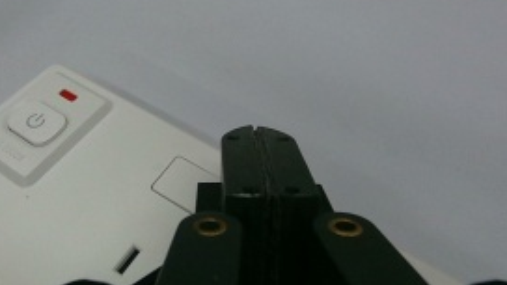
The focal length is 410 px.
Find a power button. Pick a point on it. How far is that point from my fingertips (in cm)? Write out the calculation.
Where the fingertips would meet: at (251, 166), depth: about 11.2 cm
Power button: at (38, 122), depth: about 12.7 cm
Forward = object depth - fingertip depth = 12.7 - 11.2 = 1.5 cm
Right of the fingertips: about -6.6 cm
Down from the fingertips: about -1.3 cm
Distance = sqrt(forward^2 + right^2 + down^2) = sqrt(1.5^2 + (-6.6)^2 + (-1.3)^2) = 6.9 cm
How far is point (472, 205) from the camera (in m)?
0.143
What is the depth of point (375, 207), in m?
0.142
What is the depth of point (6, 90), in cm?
16.9
